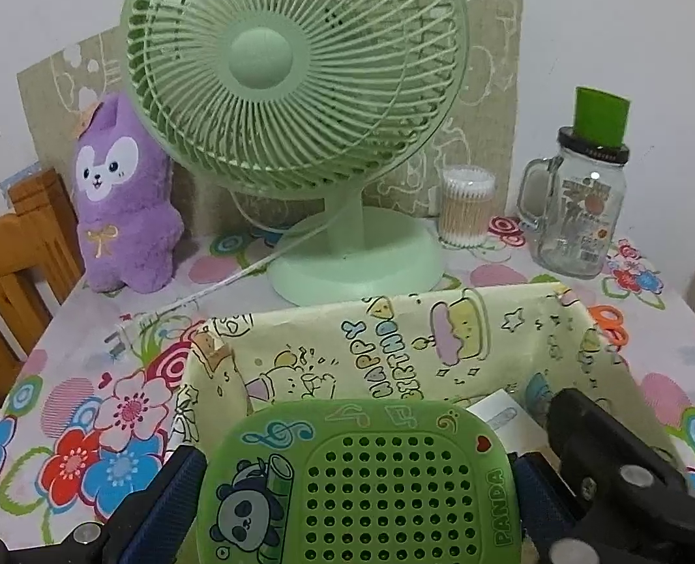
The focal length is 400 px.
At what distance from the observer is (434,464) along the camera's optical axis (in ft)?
0.338

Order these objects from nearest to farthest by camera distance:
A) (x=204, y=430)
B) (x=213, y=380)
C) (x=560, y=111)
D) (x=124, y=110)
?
(x=204, y=430), (x=213, y=380), (x=124, y=110), (x=560, y=111)

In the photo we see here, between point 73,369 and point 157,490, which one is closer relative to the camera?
point 157,490

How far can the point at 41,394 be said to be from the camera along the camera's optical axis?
0.927 ft

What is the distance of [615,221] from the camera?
1.077 ft

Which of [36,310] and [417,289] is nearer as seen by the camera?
[417,289]

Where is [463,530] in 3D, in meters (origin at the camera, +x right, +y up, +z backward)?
(0.031, -0.065, -0.088)

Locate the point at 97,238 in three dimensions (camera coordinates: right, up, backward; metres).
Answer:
(-0.261, 0.055, -0.362)

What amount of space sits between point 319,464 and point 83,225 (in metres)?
0.394

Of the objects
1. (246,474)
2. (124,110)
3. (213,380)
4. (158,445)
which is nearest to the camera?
(246,474)

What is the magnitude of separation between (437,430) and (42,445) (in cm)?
31.8

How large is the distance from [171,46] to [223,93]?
0.156 feet

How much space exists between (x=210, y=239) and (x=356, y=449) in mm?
417

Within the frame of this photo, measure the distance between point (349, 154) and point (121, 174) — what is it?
25.4 centimetres

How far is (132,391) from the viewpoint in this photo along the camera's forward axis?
283 mm

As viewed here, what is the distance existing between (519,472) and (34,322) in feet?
2.281

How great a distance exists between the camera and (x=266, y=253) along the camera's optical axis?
43.7 centimetres

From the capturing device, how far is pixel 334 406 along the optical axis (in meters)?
0.118

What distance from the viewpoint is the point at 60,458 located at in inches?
9.01

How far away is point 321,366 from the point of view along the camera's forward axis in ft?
0.673

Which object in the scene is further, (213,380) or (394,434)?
(213,380)

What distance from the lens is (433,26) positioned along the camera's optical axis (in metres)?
0.183

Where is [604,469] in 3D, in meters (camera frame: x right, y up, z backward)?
(0.054, -0.037, -0.064)
